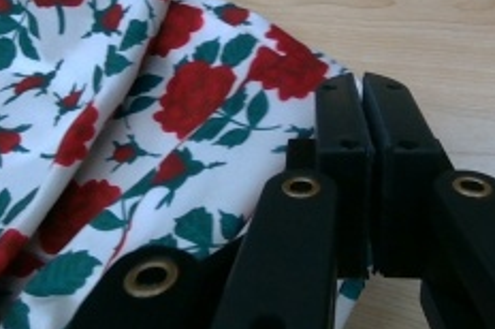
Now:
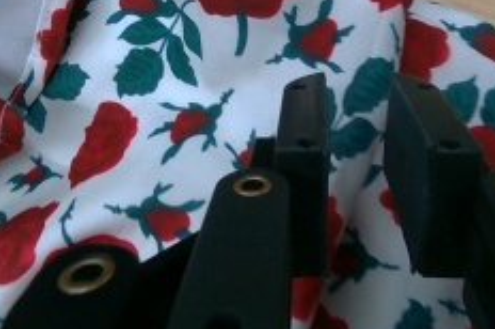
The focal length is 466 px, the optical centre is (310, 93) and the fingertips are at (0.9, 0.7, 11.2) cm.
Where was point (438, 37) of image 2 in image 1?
[197, 13]
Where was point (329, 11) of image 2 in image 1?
out of view
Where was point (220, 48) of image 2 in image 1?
[49, 29]
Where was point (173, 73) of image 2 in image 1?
[23, 53]
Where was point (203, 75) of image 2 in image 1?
[43, 52]
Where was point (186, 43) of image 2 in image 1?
[30, 31]
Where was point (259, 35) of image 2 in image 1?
[73, 18]
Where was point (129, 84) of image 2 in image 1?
out of view
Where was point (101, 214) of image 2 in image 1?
out of view
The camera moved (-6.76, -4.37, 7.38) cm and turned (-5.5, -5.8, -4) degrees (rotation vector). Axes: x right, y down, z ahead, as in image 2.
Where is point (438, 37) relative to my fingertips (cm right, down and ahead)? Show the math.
In image 1: (197, 13)
Lens distortion: small
Corrected for the turn = (197, 13) rotated by (5.5, 5.8, 4) degrees = (251, -38)
Shift in x = 251 − 438 = -187 px
Pixels from centre = 251 − 310 = -59 px
Depth = (focal length × move right − pixels from centre × move ahead) / shift = (466 × (-6.76) − (-59) × 7.38) / (-187) = (-3150.16 − (-435.42)) / (-187) = -2714.74 / (-187) = 14.5 cm
Right of the camera = (x − centre x) × depth / focal length = (438 − 310) × 14.5 / 466 = 4.0 cm
Down from the camera = (y − centre y) × depth / focal length = (37 − 93) × 14.5 / 466 = -1.7 cm
From the fingertips = (right, down, depth) − fingertips = (4.0, -1.7, 14.5) − (0.9, 0.7, 11.2) = (3.1, -2.4, 3.3) cm
Would the fingertips close on that exact spot? no
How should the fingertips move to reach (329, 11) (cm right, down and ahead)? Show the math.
In image 1: out of view, so can't triangulate
Depth by eye ≈ 13.8 cm
Right of the camera = (x − centre x) × depth / focal length = (329 − 310) × 13.8 / 466 = 0.6 cm
Down from the camera = (y − centre y) × depth / focal length = (11 − 93) × 13.8 / 466 = -2.4 cm
From the fingertips = (right, down, depth) − fingertips = (0.6, -2.4, 13.8) − (0.9, 0.7, 11.2) = (-0.3, -3.1, 2.6) cm
Would the fingertips close on that exact spot? no
